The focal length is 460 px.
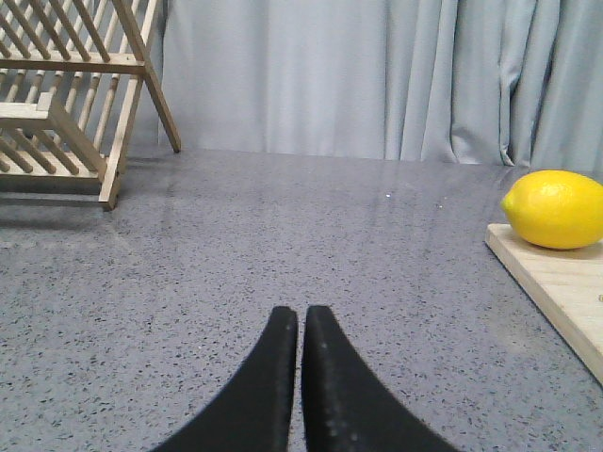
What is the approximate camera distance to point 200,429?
6.5 cm

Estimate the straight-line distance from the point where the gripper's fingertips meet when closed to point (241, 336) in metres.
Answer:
0.184

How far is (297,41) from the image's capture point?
2.418ft

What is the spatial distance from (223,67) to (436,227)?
438 mm

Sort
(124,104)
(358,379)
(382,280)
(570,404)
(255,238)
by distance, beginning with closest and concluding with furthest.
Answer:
(358,379) → (570,404) → (382,280) → (255,238) → (124,104)

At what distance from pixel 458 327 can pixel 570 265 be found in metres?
0.125

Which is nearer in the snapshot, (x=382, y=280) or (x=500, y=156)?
(x=382, y=280)

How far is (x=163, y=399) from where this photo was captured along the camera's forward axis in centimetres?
23.8

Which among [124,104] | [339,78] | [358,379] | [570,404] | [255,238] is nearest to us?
[358,379]

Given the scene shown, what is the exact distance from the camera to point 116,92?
1.889 feet

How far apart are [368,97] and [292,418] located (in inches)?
23.26

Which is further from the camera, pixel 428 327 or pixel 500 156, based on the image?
pixel 500 156

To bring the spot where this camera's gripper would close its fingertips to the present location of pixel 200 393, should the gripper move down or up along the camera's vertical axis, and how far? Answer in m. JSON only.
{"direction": "down", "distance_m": 0.064}

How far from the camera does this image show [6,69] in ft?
1.840

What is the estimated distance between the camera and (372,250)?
1.376 ft

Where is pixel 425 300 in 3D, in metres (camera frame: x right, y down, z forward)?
(0.090, 0.069, 0.341)

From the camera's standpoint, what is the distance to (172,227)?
1.493 ft

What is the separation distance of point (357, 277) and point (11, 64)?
475mm

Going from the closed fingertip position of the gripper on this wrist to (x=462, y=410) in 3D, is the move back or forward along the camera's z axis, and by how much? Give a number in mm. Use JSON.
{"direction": "forward", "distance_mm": 123}

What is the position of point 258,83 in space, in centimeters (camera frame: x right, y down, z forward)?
(-7.0, -20.0, 75.2)

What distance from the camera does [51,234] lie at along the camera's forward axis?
429mm

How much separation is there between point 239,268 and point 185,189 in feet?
0.737

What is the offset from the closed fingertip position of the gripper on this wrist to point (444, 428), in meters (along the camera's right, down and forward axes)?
(0.069, 0.074, 0.111)

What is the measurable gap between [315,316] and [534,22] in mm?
730

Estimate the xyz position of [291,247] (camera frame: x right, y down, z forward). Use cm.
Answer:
(-1.0, 3.6, 42.1)

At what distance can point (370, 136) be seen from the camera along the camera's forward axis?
76.4 cm
